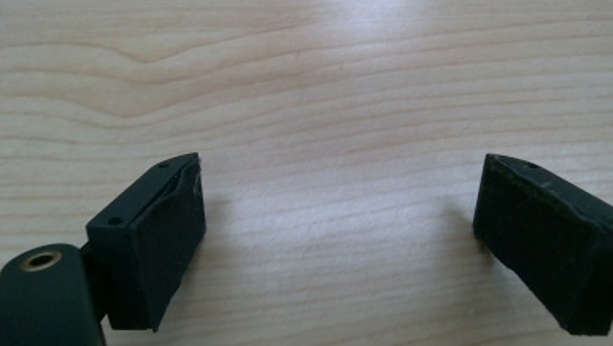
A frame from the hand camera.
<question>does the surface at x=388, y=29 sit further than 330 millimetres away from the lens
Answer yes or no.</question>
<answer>No.</answer>
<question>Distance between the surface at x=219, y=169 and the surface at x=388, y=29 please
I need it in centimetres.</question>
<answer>Around 8.6 centimetres, point to point.</answer>
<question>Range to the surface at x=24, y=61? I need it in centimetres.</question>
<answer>About 13.0 centimetres.</answer>
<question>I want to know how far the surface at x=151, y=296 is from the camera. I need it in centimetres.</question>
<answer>It's roughly 6.6 centimetres from the lens.</answer>
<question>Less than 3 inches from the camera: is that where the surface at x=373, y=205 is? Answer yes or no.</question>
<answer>No.</answer>
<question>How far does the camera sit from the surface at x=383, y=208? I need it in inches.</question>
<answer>Estimated at 4.1 inches.</answer>
